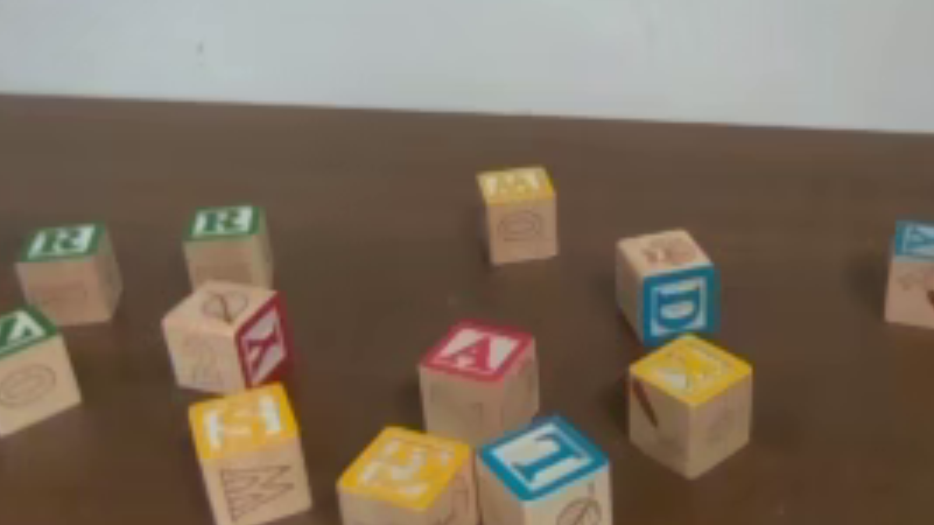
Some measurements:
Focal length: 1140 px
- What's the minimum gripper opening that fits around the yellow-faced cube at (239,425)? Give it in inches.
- Around 1.1 inches.
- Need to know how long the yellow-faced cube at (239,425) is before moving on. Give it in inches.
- Around 1.6 inches.
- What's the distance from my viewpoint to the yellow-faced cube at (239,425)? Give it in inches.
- Around 14.1 inches.
